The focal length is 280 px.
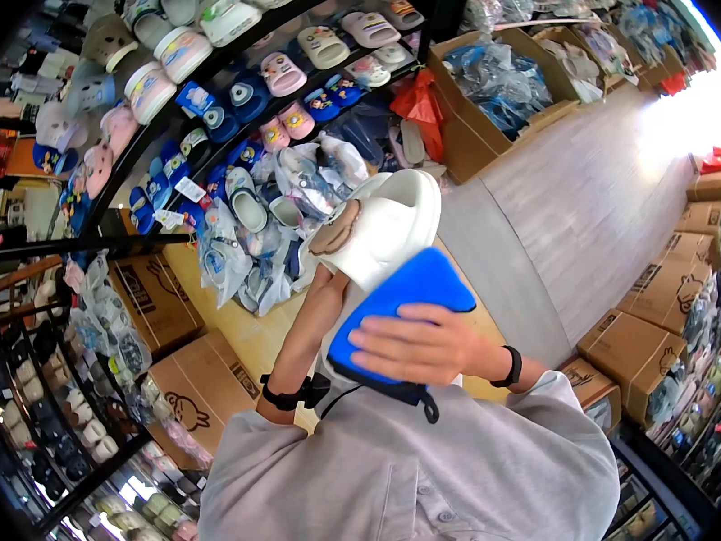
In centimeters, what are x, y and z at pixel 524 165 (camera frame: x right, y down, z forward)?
(101.3, -65.4, 141.0)

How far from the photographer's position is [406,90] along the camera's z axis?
985mm

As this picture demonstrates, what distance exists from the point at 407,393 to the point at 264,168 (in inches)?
29.65

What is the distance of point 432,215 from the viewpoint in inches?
10.63

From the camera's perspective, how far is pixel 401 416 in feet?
1.068

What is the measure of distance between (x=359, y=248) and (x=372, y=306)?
5.6 centimetres

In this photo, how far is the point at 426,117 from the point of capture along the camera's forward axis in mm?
963

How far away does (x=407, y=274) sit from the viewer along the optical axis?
24.6 cm

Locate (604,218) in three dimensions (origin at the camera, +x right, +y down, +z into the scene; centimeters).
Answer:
(185.4, -40.3, 146.8)

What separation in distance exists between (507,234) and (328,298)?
155.7 cm

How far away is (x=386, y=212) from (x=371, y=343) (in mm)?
126

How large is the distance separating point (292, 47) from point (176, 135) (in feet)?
1.648

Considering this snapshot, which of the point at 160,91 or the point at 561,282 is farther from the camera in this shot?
the point at 561,282

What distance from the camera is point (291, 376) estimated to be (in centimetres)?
35.4

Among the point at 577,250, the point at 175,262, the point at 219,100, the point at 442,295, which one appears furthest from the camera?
the point at 175,262

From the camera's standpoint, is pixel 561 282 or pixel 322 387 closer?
pixel 322 387

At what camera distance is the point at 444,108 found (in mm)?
914

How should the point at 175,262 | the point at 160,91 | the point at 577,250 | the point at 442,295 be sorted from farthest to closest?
1. the point at 175,262
2. the point at 577,250
3. the point at 160,91
4. the point at 442,295

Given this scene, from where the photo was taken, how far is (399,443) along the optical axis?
0.267 metres

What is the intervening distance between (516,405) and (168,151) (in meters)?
1.052

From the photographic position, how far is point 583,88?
2.587ft

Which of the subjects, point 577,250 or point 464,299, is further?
point 577,250

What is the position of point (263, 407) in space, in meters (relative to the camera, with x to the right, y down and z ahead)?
(-0.155, 0.216, 0.382)
